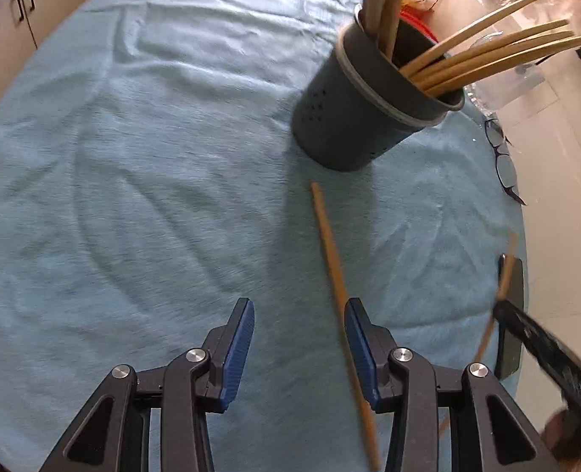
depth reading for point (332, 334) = 16.0 centimetres.
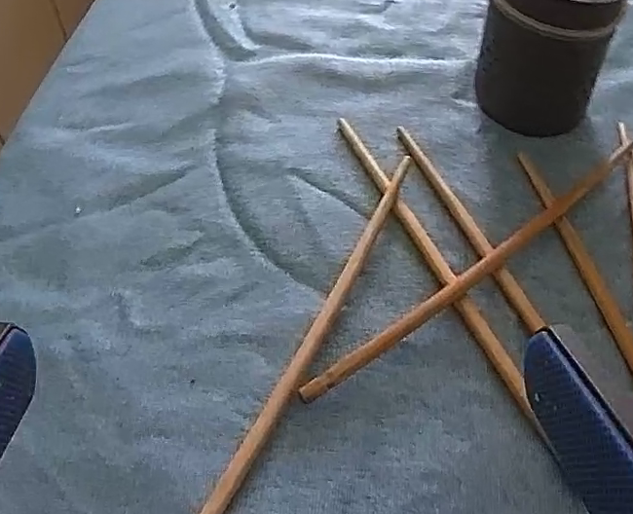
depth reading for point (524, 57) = 29.2 centimetres.
